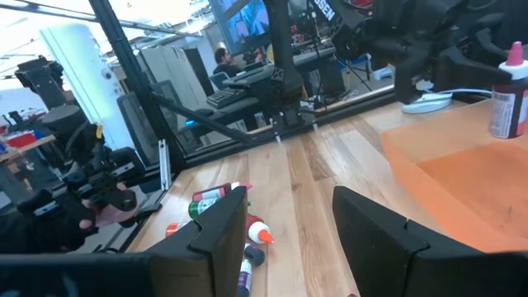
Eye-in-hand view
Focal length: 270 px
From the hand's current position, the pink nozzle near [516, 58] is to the right.
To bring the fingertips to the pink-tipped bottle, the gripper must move 11.4 inches to the right, 0.2 inches up and 9.2 inches forward.
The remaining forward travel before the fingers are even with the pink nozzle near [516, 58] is 9.3 inches.
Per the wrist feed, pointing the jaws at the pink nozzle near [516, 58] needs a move up.
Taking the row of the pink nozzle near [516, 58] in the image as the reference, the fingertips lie below it.
